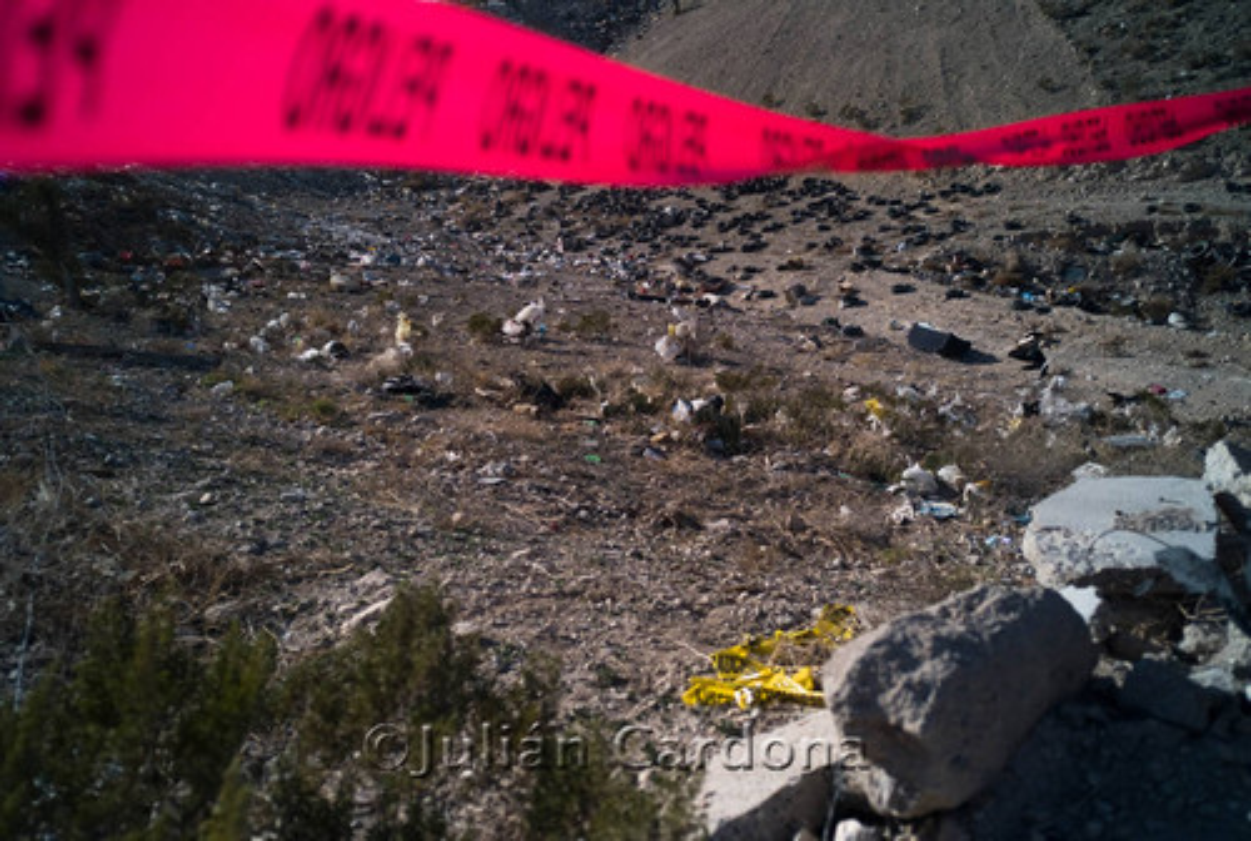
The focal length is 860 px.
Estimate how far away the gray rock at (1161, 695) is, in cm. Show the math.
Endpoints: (1124, 676), (1213, 709)
Physical size ~ 24.6 cm
Size in the image = sqrt((1213 - 1124)**2 + (709 - 676)**2) = 95 px
Depth = focal length * physical size / size in the image = 860 * 24.6 / 95 = 222.7 cm
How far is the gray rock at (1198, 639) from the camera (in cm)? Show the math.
Endpoints: (1177, 642), (1226, 642)
Physical size ~ 15.4 cm
Size in the image = 1226 - 1177 = 49 px
Depth = focal length * physical size / size in the image = 860 * 15.4 / 49 = 270.3 cm
